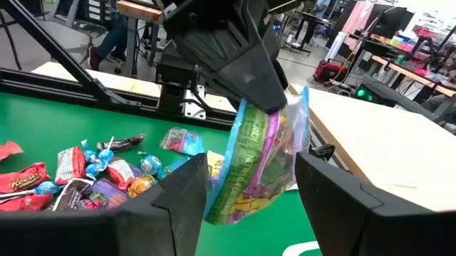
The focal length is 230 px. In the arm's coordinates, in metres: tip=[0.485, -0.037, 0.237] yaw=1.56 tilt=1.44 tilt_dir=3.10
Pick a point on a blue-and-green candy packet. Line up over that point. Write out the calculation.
Blue-and-green candy packet: at (258, 158)
Where the gripper would land: (249, 166)
Offset right in the picture ≈ 0.002 m
Offset up in the picture ≈ 0.001 m
Picture right, in the arm's axes = (cos(yaw), sin(yaw)) = (cos(1.56), sin(1.56)) = (0.011, 1.000)
Picture up, in the arm's axes = (-sin(yaw), cos(yaw)) = (-1.000, 0.011)
Move = offset right × picture right + offset up × picture up = 0.002 × (0.011, 1.000) + 0.001 × (-1.000, 0.011) = (-0.001, 0.002) m
Goal = tip + move = (0.485, -0.037) + (-0.001, 0.002) = (0.484, -0.035) m
Distance to move = √((-0.001)² + 0.002²) = 0.002 m
Already lined up (within 0.02 m)? 0.002 < 0.02, so yes
